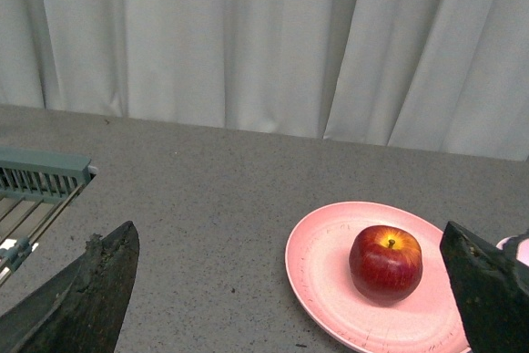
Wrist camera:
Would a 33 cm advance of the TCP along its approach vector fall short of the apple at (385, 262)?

no

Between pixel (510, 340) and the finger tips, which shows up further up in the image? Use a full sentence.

In the image, the finger tips appear further up.

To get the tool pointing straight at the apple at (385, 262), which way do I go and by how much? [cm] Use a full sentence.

Lining up the fingers on the apple at (385, 262) means moving them 12.5 cm right and 20.0 cm down.

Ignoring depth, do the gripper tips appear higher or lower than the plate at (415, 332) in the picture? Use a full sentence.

The gripper tips are higher in the picture.

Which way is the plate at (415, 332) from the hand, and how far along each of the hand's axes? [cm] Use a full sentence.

The move that takes the tool tip to the plate at (415, 332), in its own frame, is 16.1 cm right, 27.3 cm down and 16.2 cm forward.

